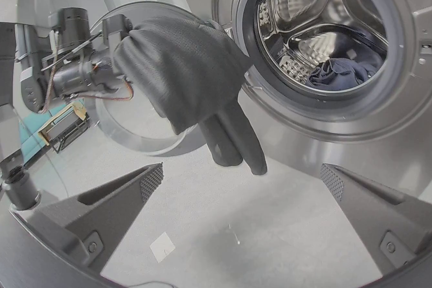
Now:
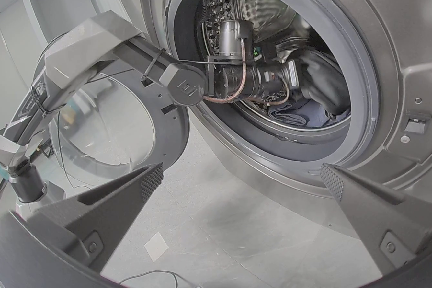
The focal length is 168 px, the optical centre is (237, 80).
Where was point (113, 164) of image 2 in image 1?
[155, 138]
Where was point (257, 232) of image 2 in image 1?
[292, 206]
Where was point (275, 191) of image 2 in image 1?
[312, 160]
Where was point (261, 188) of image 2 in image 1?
[295, 161]
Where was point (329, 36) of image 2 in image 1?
out of view
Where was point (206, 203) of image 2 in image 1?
[238, 184]
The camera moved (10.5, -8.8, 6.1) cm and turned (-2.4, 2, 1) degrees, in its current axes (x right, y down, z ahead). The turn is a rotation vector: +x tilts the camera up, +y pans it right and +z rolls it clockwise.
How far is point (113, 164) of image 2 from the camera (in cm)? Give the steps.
In image 1: (155, 138)
Lens distortion: too large to triangulate
Depth by eye ≈ 39.7 cm
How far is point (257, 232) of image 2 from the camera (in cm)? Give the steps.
In image 1: (292, 206)
Lens distortion: too large to triangulate
Depth by eye ≈ 40.5 cm
